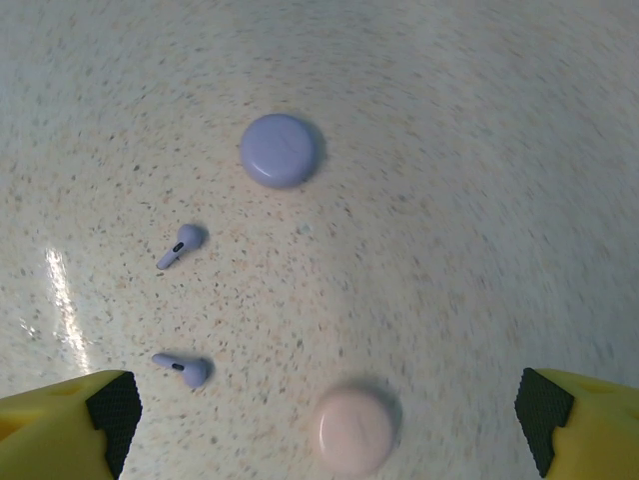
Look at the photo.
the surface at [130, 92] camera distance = 26.6 centimeters
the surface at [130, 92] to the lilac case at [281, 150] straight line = 11.6 centimeters
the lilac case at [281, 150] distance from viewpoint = 24.7 centimeters
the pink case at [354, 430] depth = 21.7 centimeters
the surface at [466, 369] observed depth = 24.8 centimeters
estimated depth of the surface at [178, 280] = 24.4 centimeters
